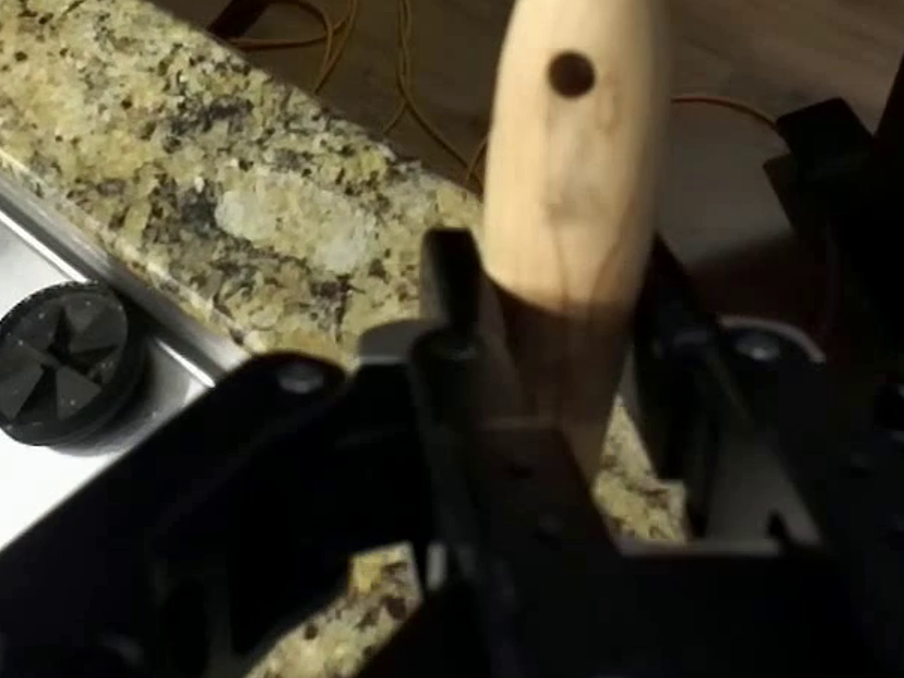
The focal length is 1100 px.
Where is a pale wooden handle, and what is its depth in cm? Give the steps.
Location: (576, 145)
Edge pixels: (487, 169), (657, 190)
Apparent size = √((657 − 487)² + (190 − 169)²) = 171 px
Real size ≈ 2.2 cm
Depth = focal length × real size / apparent size = 1100 × 2.2 / 171 = 14.2 cm
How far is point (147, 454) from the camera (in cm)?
11.1
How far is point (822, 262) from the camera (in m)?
1.188
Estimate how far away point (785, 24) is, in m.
1.330
